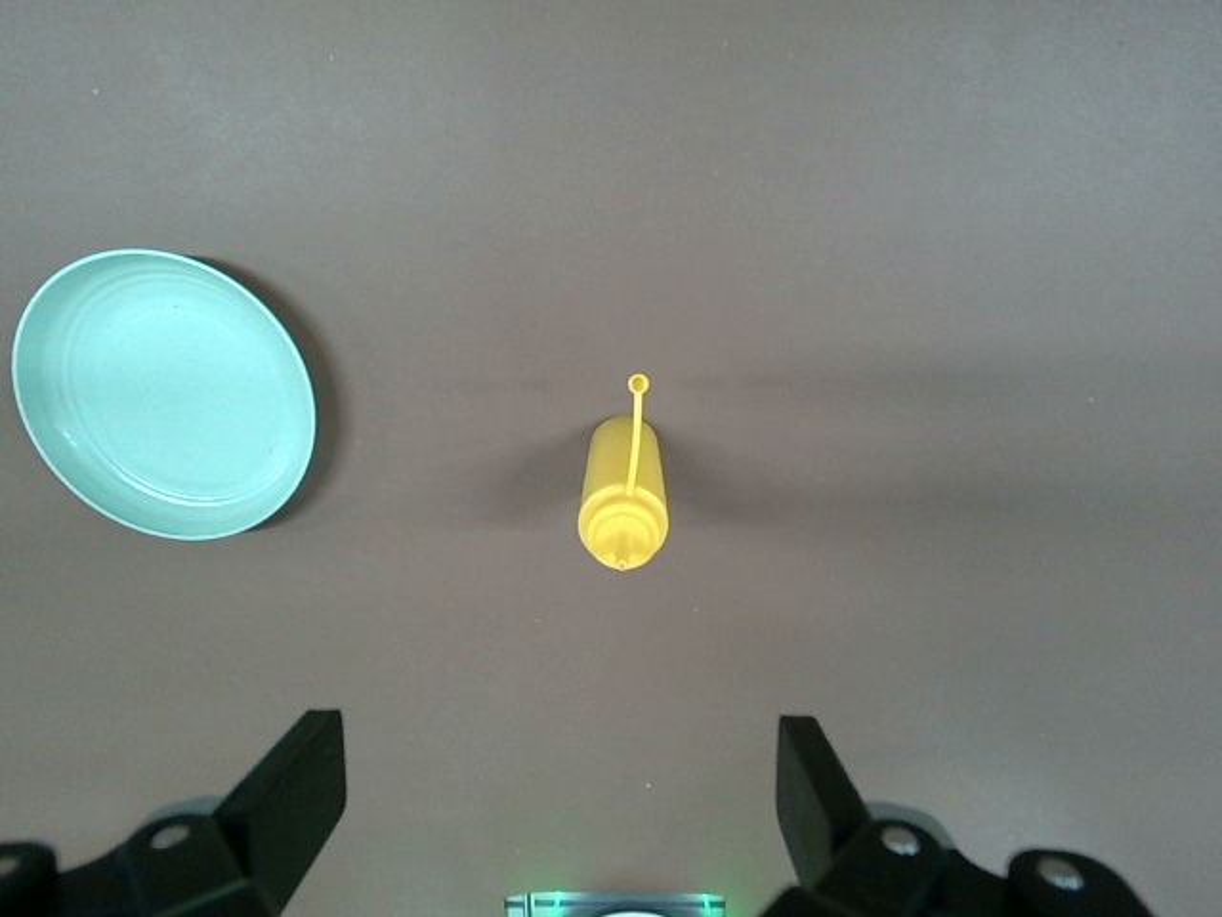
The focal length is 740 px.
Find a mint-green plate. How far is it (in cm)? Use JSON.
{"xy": [163, 386], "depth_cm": 50.5}
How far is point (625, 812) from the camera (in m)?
0.625
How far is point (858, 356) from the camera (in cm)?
49.7
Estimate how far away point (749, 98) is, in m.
0.449
